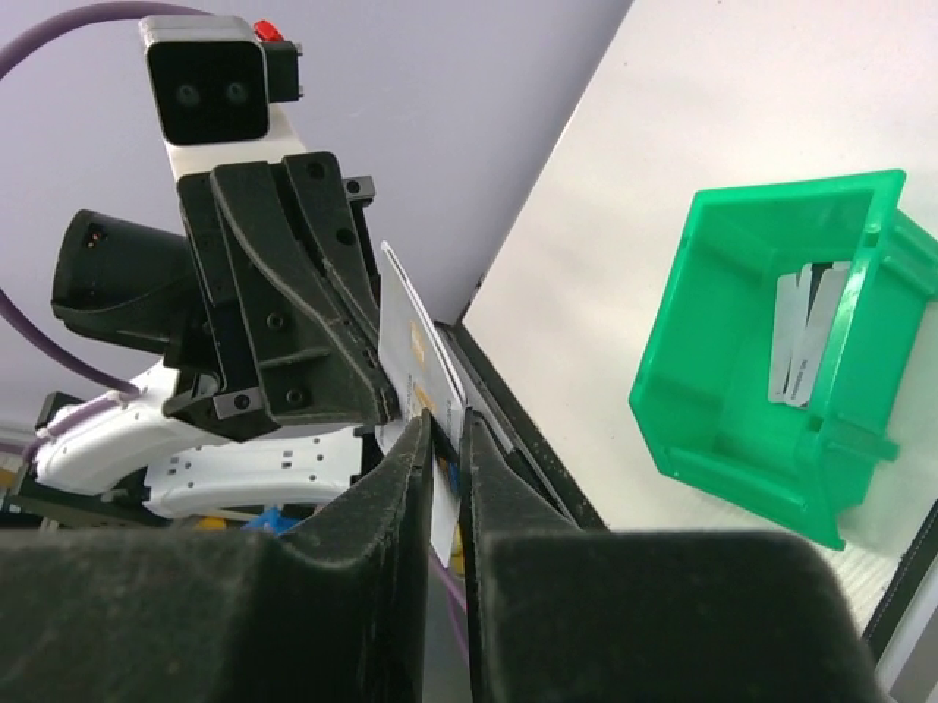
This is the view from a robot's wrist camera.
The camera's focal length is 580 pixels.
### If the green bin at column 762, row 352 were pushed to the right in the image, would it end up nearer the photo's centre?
no

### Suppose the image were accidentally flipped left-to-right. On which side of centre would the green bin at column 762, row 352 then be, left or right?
left

